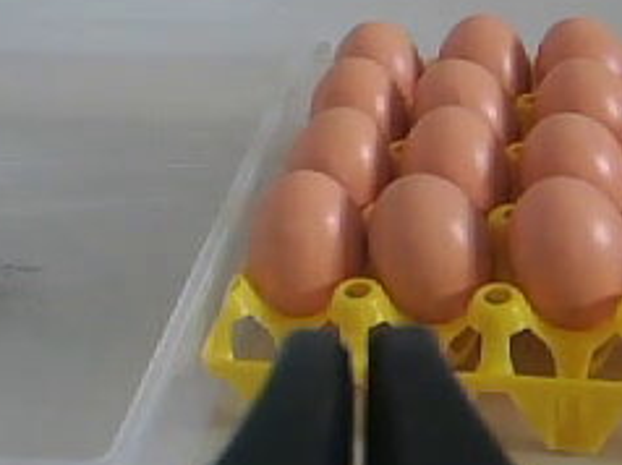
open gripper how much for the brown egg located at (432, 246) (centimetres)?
approx. 4.7 centimetres

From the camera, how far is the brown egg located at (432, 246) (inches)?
approx. 16.7 inches

